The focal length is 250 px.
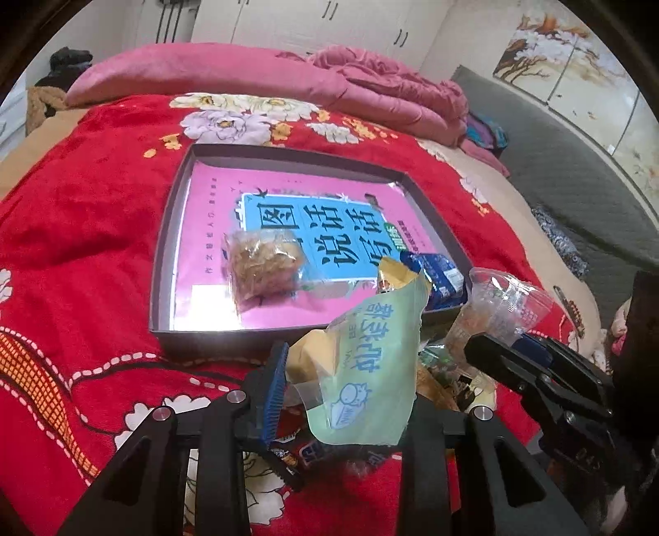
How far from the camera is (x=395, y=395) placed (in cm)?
7.8

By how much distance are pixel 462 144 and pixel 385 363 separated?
1.45 meters

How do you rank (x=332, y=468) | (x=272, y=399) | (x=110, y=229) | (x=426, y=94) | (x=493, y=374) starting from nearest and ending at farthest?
(x=272, y=399) < (x=493, y=374) < (x=332, y=468) < (x=110, y=229) < (x=426, y=94)

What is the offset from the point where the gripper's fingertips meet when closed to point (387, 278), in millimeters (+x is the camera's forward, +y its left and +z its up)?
(26, -39, 38)

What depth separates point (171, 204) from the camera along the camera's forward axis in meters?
0.17

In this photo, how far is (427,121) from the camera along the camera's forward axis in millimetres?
725

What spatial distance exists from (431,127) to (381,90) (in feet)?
0.91

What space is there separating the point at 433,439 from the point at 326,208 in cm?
25.1

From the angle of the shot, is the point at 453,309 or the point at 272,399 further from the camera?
the point at 453,309

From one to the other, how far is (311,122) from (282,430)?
0.48m

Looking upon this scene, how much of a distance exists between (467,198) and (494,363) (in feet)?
1.49

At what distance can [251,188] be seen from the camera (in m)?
0.25

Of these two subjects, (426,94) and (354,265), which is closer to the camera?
(354,265)

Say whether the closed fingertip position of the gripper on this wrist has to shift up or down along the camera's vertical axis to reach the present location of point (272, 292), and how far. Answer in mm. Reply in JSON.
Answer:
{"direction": "up", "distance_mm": 28}

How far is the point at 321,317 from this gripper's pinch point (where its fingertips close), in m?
0.06

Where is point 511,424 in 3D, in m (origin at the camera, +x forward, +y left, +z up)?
(0.178, -0.192, -0.145)

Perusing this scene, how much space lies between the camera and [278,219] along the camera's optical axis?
239mm

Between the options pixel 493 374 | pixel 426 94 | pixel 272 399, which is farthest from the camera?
pixel 426 94

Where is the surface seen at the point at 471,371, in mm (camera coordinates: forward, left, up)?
(131, -90, -54)

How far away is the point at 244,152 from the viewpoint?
0.858 ft

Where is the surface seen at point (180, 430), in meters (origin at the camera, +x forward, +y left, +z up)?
(0.063, 0.047, -0.048)

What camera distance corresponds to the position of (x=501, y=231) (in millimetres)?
406

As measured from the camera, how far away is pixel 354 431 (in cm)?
8.1

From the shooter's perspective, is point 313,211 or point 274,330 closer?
point 274,330

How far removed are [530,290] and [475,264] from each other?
0.24 metres

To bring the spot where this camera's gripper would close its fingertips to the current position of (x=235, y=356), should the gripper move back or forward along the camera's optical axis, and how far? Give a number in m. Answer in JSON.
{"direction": "forward", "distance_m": 0.020}

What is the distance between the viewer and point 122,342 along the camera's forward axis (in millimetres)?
120
